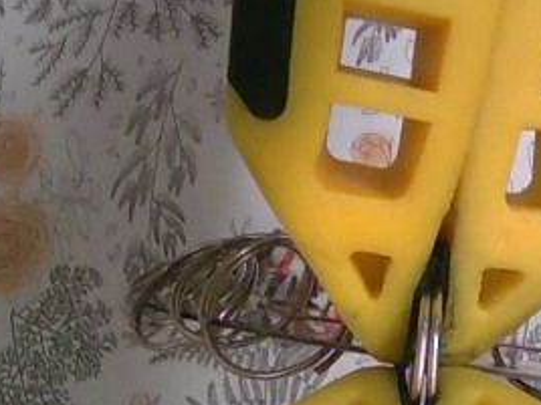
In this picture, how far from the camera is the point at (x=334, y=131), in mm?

It's 336 mm away.

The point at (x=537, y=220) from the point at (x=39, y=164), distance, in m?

Just about 0.311 m.

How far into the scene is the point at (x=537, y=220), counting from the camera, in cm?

Roughly 8.2 cm from the viewpoint.

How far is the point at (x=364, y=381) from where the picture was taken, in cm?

Roughly 8.8 cm.

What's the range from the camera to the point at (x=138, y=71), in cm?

Around 36.2 cm.

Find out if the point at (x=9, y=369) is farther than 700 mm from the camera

no

